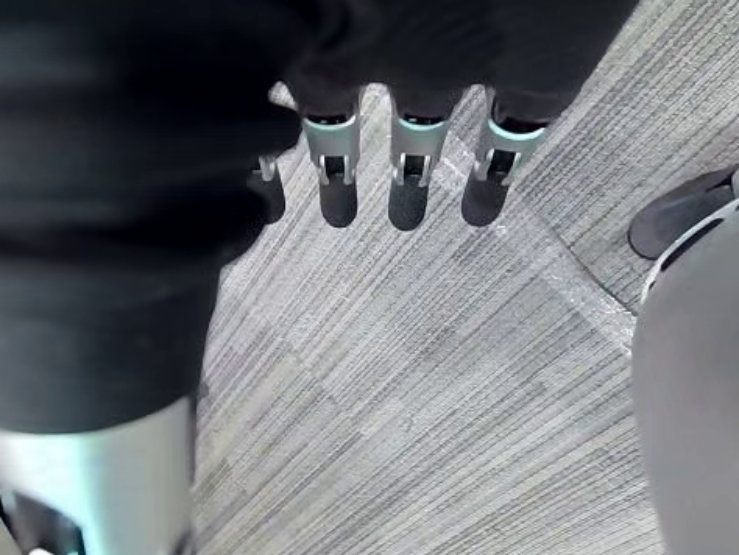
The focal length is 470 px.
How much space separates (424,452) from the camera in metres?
0.688

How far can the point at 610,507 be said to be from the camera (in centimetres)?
59.0

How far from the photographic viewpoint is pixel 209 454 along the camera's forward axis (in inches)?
35.25

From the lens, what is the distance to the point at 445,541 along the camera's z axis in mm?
701

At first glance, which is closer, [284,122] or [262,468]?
[284,122]

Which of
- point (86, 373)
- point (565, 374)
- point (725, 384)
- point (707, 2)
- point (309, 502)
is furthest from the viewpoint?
point (309, 502)

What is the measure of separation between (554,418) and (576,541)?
0.173 m

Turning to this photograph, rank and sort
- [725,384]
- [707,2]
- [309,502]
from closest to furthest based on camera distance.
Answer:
[725,384] < [707,2] < [309,502]

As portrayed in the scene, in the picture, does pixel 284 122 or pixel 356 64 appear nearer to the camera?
pixel 284 122

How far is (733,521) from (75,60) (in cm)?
16.7

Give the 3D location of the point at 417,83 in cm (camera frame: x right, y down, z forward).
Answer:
(0.9, -3.6, 9.1)

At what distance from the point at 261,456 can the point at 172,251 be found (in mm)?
867

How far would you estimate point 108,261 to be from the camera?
5.1cm

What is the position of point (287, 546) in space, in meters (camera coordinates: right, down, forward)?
(-0.154, 0.508, 0.851)

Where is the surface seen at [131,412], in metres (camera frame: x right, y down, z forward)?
(-0.033, 0.019, 0.063)

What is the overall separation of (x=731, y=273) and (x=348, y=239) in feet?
1.717

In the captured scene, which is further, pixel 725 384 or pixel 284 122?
pixel 725 384

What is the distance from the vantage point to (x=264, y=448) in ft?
2.718

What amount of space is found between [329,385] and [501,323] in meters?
0.289

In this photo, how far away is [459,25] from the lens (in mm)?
77

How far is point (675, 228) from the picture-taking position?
488 millimetres

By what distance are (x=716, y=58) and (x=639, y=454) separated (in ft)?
1.373

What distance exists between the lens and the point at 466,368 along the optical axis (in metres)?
0.634
